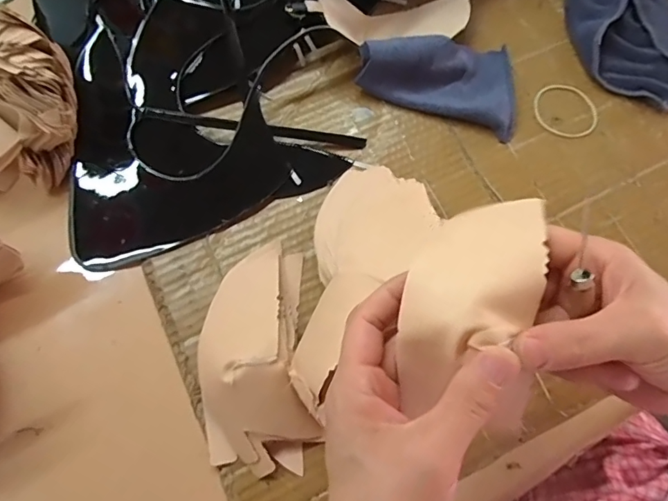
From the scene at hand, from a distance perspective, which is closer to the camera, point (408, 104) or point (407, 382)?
point (407, 382)

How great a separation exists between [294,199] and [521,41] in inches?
10.65

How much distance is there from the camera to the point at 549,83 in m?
0.45

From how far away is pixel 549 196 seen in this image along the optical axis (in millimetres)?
409

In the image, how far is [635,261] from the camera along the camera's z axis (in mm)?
243

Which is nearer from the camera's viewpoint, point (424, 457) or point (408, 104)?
point (424, 457)

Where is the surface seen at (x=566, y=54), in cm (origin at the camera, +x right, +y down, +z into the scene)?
(22.2, -18.8, 46.2)

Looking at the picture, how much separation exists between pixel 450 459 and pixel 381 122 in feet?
1.01

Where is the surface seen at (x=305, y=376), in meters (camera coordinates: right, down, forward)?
(-0.019, 0.082, 0.316)

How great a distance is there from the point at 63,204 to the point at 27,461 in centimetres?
20.7

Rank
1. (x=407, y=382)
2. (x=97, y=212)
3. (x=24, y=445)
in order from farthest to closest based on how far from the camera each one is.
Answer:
(x=97, y=212), (x=24, y=445), (x=407, y=382)

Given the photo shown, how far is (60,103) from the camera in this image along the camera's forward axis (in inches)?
14.54

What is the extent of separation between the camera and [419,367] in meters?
0.24

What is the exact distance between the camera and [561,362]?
0.721ft

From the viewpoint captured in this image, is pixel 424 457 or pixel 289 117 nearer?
pixel 424 457

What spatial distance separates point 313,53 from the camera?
45.0 centimetres

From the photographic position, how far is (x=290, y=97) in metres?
0.44

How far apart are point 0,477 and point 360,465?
0.935ft

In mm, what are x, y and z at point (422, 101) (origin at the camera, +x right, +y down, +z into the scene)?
(79, -134, 431)

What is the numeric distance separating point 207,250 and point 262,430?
15.1cm

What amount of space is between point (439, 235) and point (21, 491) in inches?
13.07

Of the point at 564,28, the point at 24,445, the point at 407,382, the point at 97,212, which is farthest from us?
the point at 564,28

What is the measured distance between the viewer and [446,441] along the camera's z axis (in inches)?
7.81
